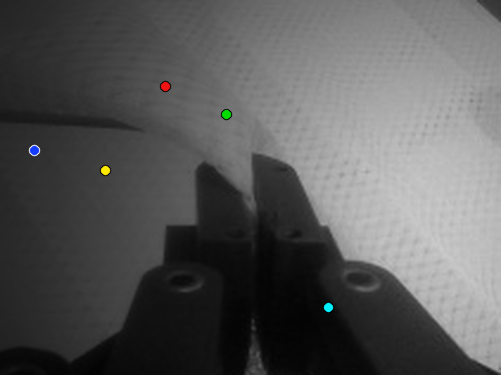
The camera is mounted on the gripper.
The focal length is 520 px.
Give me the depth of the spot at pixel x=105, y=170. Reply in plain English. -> Somewhere near 23.1 cm.
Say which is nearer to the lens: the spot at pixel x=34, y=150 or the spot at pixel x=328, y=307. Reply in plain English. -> Pretty sure it's the spot at pixel x=328, y=307.
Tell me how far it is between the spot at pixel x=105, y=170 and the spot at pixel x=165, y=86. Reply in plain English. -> Around 11.6 cm, point to point.
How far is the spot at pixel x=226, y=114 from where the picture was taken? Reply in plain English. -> It's 12.3 cm away.
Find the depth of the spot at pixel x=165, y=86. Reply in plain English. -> It's roughly 12.5 cm from the lens.
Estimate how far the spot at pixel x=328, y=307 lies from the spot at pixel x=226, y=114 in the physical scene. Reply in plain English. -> Just about 6.5 cm.
